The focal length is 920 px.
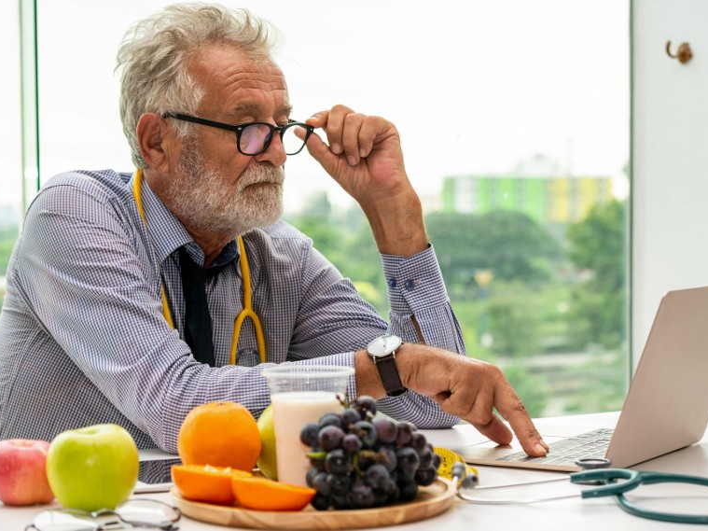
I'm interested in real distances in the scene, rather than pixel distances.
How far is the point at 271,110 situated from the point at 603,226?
2.09 m

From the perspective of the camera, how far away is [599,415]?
1829 mm

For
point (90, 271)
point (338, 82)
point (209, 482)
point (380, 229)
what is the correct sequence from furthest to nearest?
point (338, 82) > point (380, 229) > point (90, 271) > point (209, 482)

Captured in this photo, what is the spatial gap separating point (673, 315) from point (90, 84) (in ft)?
7.38

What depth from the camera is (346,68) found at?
10.6ft

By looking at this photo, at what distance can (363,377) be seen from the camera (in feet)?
5.07

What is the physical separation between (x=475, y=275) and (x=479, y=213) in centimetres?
25

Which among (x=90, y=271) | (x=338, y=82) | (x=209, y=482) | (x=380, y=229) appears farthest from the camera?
(x=338, y=82)

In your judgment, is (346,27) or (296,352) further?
(346,27)

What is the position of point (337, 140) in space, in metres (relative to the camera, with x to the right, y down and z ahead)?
(-0.04, -0.27, 2.01)

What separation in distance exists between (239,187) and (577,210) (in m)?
2.07

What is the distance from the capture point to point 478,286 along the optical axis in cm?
358

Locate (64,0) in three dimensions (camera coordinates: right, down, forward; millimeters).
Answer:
(-907, -832, 2905)

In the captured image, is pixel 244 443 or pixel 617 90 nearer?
pixel 244 443

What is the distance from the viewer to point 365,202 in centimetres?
201

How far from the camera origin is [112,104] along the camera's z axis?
2.99 m

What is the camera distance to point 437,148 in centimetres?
339

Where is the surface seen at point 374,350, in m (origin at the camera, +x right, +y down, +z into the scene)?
(0.03, 0.14, 1.55)

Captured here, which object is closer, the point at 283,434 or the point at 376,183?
the point at 283,434

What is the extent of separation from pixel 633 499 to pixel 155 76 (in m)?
1.36

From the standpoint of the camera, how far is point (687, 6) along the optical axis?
10.9 ft

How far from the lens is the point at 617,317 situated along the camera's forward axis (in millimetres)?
3693

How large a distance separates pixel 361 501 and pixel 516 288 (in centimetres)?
274
